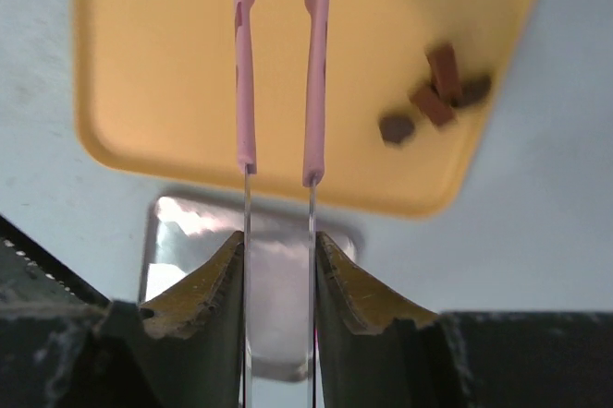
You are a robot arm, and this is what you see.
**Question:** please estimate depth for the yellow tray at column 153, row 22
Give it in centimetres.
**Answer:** Roughly 28.4cm from the viewpoint.

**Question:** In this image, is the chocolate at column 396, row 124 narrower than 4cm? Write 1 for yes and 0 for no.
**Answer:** 1

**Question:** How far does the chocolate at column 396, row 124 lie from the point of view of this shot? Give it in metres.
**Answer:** 0.299m, roughly.

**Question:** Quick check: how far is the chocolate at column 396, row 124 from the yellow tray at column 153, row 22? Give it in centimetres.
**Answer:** They're about 19.2cm apart.

